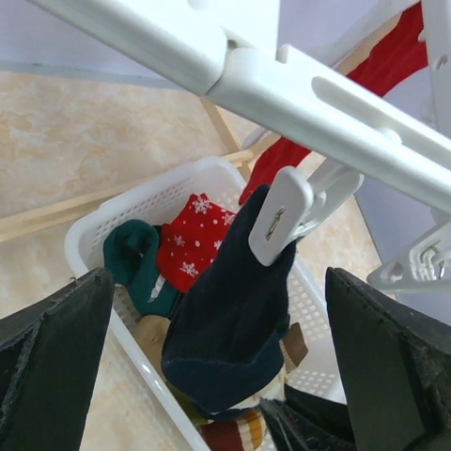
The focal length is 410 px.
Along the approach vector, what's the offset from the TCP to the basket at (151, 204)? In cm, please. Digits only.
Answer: 25.9
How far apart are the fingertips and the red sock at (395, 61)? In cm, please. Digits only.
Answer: 25.7
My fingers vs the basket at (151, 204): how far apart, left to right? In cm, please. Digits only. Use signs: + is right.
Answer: -8.2
